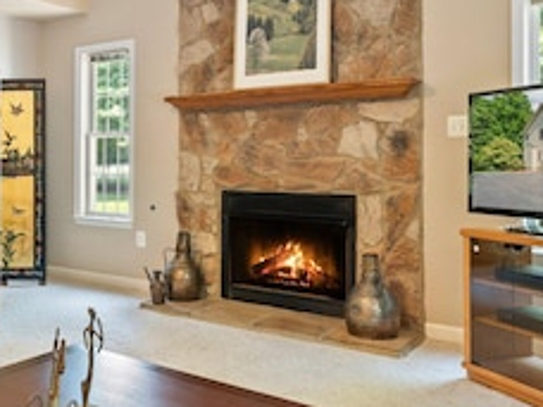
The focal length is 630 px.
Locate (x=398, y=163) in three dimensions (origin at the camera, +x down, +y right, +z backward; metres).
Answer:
(-0.28, 0.76, -4.34)

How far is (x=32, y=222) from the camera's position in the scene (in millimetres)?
5137

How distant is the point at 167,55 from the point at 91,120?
3.32 feet

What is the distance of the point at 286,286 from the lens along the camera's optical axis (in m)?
4.80

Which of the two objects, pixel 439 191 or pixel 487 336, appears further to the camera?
pixel 439 191

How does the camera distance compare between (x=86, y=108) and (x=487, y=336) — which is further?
(x=86, y=108)

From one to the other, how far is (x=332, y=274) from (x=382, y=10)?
5.97 ft

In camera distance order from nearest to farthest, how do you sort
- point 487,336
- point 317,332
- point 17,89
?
point 487,336 → point 317,332 → point 17,89

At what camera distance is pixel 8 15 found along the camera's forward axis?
17.1 ft

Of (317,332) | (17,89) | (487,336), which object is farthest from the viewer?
(17,89)

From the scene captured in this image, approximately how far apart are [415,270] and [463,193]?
568 millimetres

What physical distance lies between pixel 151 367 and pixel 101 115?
3749 mm

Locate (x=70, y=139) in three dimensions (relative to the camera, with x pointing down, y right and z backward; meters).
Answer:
(-0.59, -1.87, -5.51)

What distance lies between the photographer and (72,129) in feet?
18.0

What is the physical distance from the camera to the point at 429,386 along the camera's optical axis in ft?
11.3

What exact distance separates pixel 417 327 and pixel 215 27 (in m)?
2.56

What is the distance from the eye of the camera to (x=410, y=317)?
4389 mm

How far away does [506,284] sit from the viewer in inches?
138

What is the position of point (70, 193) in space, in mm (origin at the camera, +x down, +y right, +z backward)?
(-89, -1874, -5539)

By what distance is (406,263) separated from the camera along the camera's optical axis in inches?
172

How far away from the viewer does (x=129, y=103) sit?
17.2ft

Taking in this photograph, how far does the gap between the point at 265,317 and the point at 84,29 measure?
299cm
